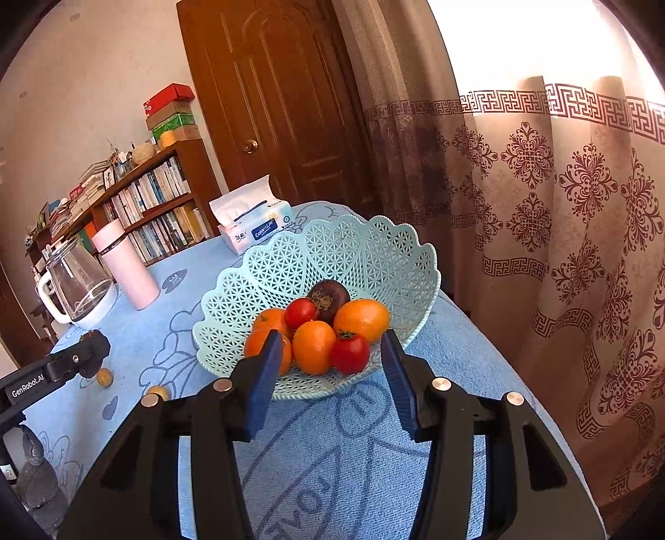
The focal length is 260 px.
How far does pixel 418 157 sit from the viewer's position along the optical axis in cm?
75.1

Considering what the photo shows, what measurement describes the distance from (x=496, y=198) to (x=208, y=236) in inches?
48.64

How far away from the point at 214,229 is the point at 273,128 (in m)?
0.577

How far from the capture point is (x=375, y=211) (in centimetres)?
129.9

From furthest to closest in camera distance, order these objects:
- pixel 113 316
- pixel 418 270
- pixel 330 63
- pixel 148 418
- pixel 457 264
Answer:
pixel 330 63 > pixel 457 264 > pixel 113 316 > pixel 418 270 > pixel 148 418

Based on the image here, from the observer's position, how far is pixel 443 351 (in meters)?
0.176

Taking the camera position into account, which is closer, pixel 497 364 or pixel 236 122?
pixel 497 364

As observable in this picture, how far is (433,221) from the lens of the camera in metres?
0.868

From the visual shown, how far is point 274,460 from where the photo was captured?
135 millimetres

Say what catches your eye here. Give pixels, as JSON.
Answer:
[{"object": "curtain", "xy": [561, 249]}]

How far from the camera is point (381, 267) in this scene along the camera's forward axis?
253 millimetres

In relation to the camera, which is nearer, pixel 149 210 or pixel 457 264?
pixel 457 264

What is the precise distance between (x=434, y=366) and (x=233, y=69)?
1433mm

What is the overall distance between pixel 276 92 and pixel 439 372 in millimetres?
1312

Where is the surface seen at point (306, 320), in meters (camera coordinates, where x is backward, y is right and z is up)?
(-0.199, -0.018, -0.038)

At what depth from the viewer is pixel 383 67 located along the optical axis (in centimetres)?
61.6

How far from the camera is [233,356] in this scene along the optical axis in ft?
0.653

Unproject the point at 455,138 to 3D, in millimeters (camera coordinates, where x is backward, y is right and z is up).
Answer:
(-655, 396, 423)
